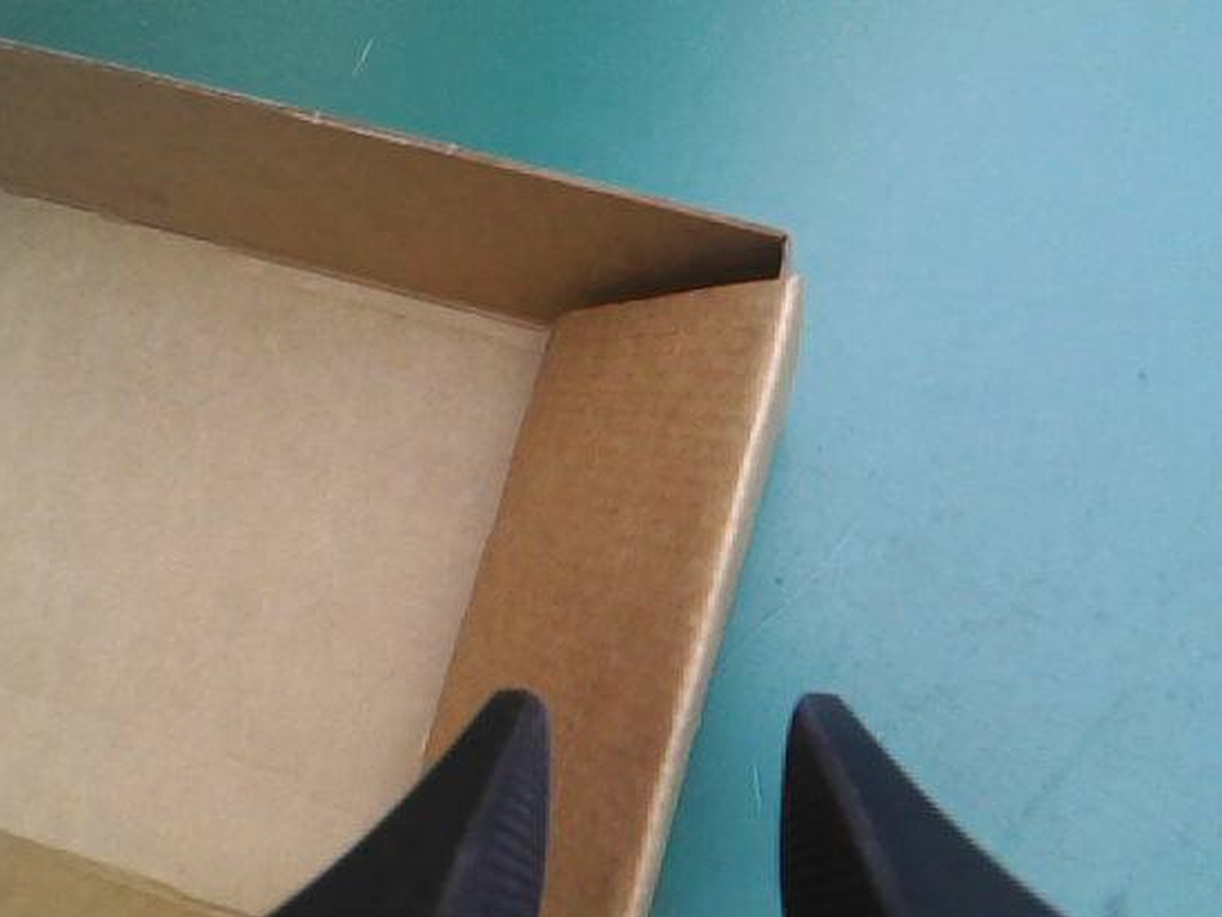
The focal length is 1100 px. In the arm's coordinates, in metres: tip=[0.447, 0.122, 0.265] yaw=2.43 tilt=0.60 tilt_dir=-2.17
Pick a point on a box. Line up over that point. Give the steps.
Box: pixel (350, 432)
Spot straight below the gripper: (685, 762)
Error right in the picture ~ -0.101 m
Error up in the picture ~ 0.088 m
Picture right, in the arm's axes = (cos(yaw), sin(yaw)) = (cos(2.43), sin(2.43)) = (-0.757, 0.653)
Picture up, in the arm's axes = (-sin(yaw), cos(yaw)) = (-0.653, -0.757)
Move = error right * picture right + error up * picture up = -0.101 * (-0.757, 0.653) + 0.088 * (-0.653, -0.757) = (0.019, -0.133) m
Goal = tip + move = (0.447, 0.122) + (0.019, -0.133) = (0.466, -0.011) m
Distance to move = sqrt(0.019**2 + (-0.133)**2) = 0.134 m
Already lined up (within 0.02 m)? 0.134 >= 0.02, so no
